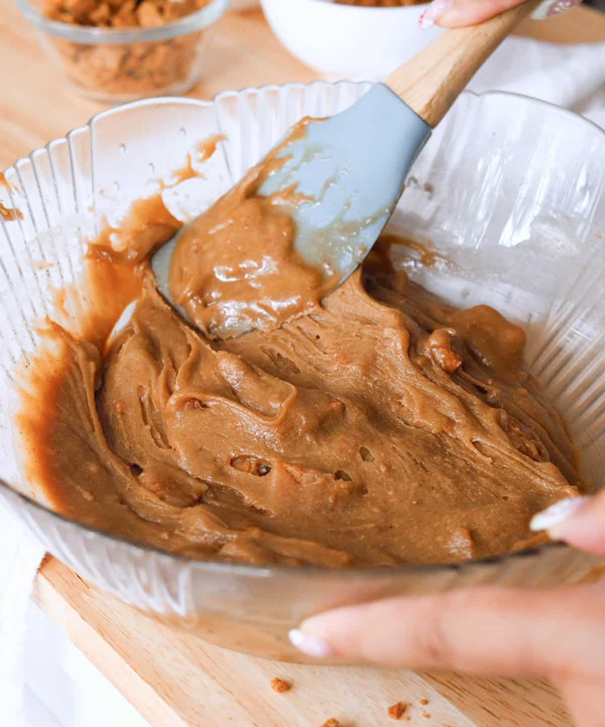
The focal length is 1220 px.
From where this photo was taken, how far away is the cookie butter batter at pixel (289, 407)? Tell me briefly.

Its depth is about 319 mm.

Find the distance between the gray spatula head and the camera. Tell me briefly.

Roughly 356 mm from the viewpoint.

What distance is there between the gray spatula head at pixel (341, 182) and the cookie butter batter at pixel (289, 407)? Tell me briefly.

Approximately 76 mm.

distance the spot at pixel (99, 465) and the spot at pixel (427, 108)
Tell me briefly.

Close to 135 mm.

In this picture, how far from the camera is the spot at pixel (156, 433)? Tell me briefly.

The depth is 331 mm.

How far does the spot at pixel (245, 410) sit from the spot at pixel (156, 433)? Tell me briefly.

Roughly 26 mm.

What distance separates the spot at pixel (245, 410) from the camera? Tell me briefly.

323 mm from the camera.

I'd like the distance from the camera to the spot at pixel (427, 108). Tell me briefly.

Around 346 mm.

